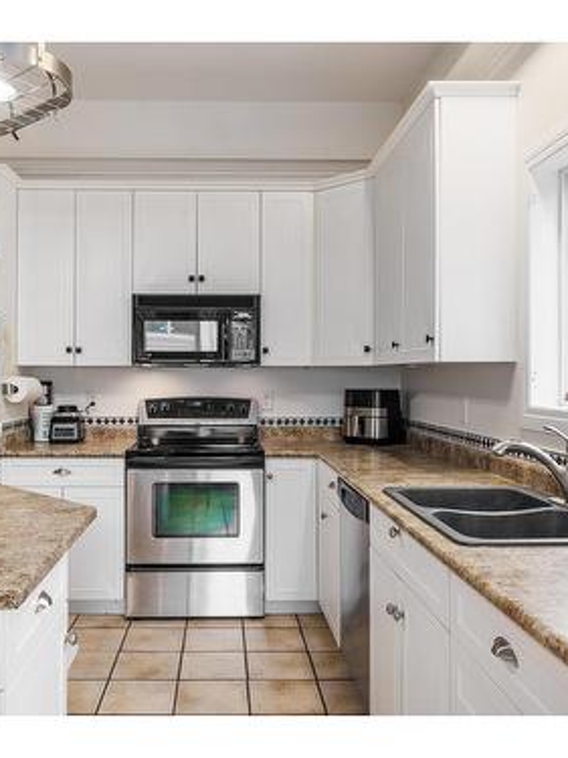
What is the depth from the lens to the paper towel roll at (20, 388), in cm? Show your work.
Edge pixels: (0, 390), (44, 390)
Physical size across the line of sight ≈ 23.8 cm
Apparent size = 44 − 0 = 44 px
Focal length ≈ 640 px
Depth = focal length × physical size ÷ apparent size = 640 × 23.8 ÷ 44 = 346.2 cm
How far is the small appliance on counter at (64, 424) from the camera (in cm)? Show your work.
Edge pixels: (66, 404), (66, 443)
Physical size across the line of sight ≈ 22.2 cm
Apparent size = 443 − 404 = 39 px
Depth = focal length × physical size ÷ apparent size = 640 × 22.2 ÷ 39 = 364.3 cm
